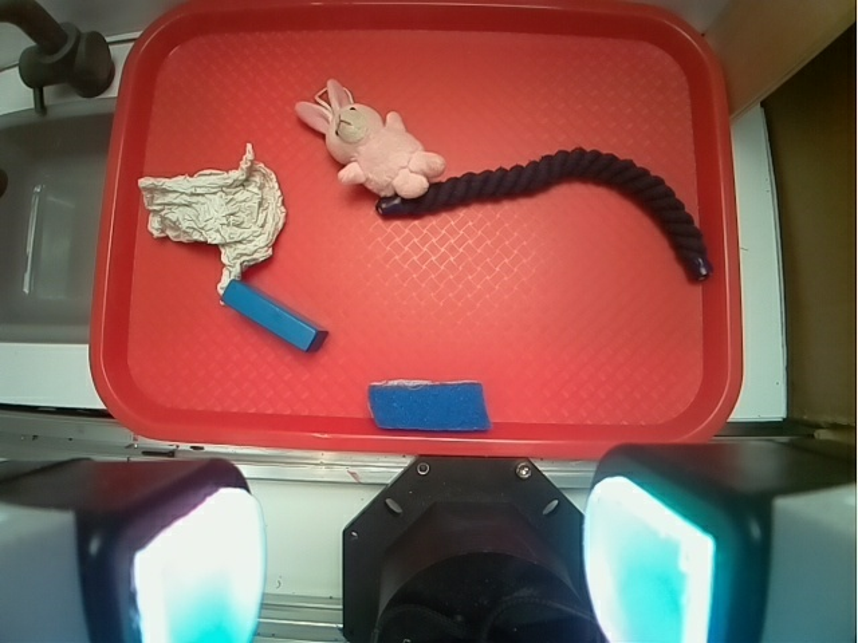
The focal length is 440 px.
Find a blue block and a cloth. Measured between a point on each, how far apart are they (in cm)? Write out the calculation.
Blue block: pixel (274, 316), depth ~ 25.7 cm
Cloth: pixel (215, 209), depth ~ 26.8 cm
Offset across the image ~ 7.8 cm
Depth offset = 26.8 - 25.7 = 1.1 cm
Straight-line distance = sqrt(offset across the image**2 + depth offset**2) = sqrt(7.8**2 + 1.1**2) = 7.9 cm
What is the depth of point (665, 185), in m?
0.271
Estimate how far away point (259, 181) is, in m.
0.276
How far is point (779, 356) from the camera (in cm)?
27.4
